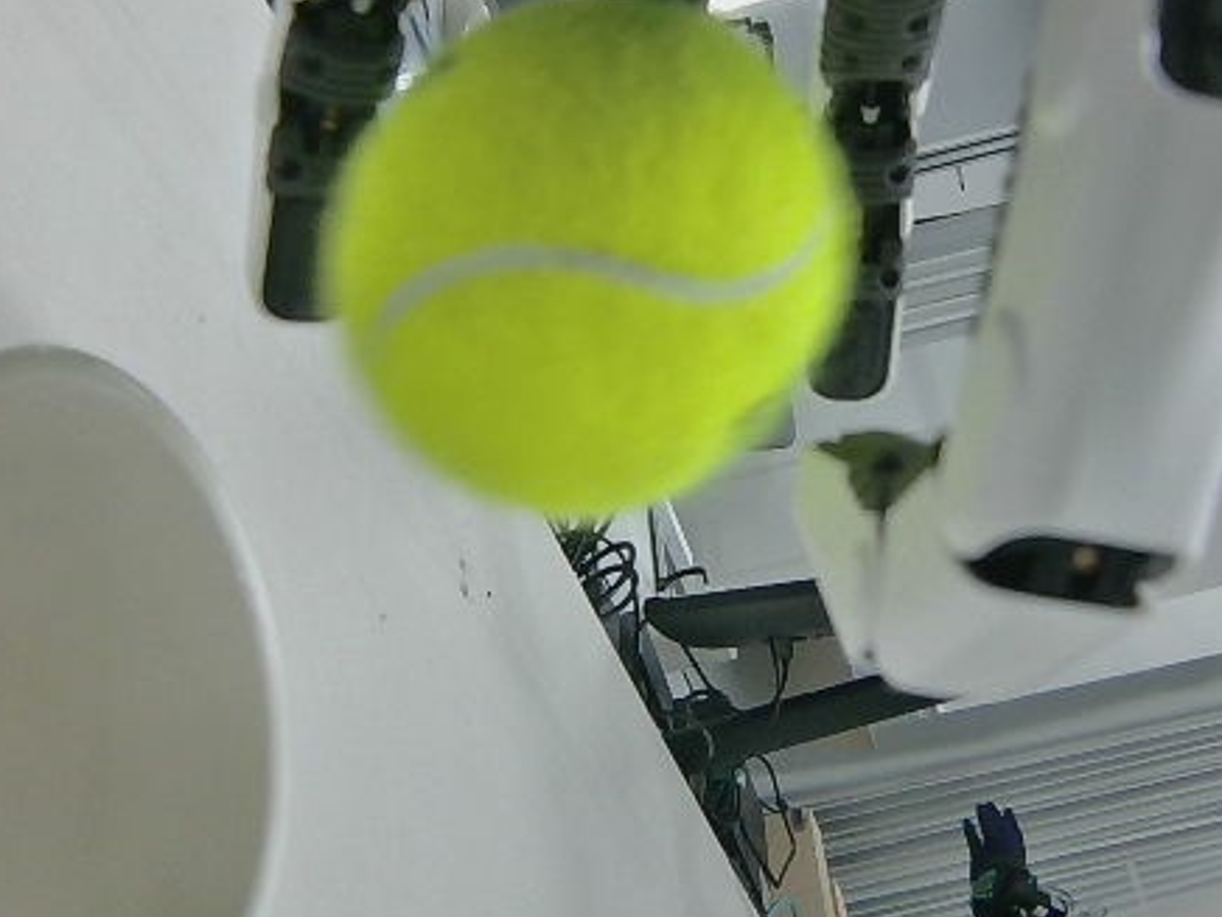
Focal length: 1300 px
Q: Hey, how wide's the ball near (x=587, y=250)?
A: 5.3 centimeters
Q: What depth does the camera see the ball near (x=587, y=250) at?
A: 11.8 centimeters
